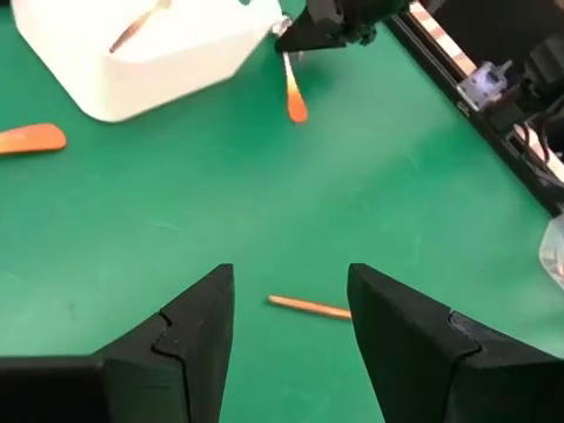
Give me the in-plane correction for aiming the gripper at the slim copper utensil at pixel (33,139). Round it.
Left: 17 cm; up: 1 cm.
